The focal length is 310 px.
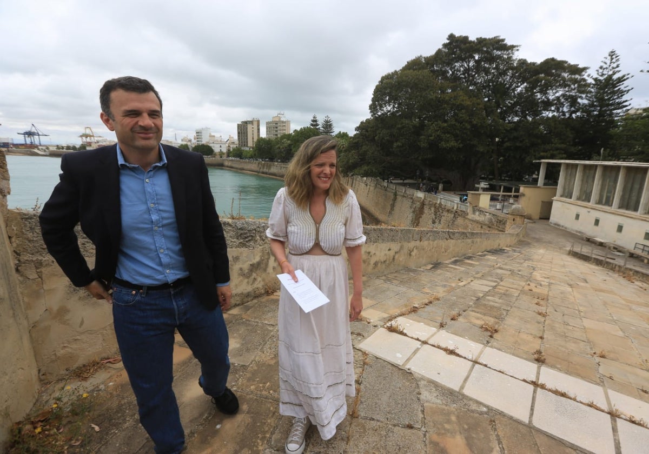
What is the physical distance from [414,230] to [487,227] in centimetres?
1168

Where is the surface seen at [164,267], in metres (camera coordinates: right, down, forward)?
(-0.68, 0.17, 1.32)

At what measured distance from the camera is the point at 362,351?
226 cm

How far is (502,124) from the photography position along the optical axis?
23031 millimetres

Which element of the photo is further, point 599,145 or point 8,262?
point 599,145

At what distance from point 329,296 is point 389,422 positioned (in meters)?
0.77

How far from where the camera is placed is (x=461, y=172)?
25.3 meters

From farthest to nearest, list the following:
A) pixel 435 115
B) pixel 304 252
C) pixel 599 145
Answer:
pixel 599 145
pixel 435 115
pixel 304 252

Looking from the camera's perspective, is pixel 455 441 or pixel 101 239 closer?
pixel 101 239

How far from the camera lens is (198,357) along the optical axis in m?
1.51

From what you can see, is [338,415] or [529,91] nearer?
[338,415]

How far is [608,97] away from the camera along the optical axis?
24.1 m

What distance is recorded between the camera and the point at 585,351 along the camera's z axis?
9.01 feet

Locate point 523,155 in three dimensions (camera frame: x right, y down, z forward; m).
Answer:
(15.17, -5.43, 23.67)

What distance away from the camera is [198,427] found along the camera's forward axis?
1553 mm

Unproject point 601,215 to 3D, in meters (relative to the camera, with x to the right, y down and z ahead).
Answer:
(14.38, -0.58, 16.12)

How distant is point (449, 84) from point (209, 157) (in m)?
62.8

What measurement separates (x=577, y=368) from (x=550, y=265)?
7598mm

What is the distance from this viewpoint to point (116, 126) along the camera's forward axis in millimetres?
1200

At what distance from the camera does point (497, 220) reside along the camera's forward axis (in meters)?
15.3

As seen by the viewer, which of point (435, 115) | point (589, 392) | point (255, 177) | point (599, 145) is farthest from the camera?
point (255, 177)

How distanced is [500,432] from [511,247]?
12.5 m

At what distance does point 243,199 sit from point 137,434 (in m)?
28.5
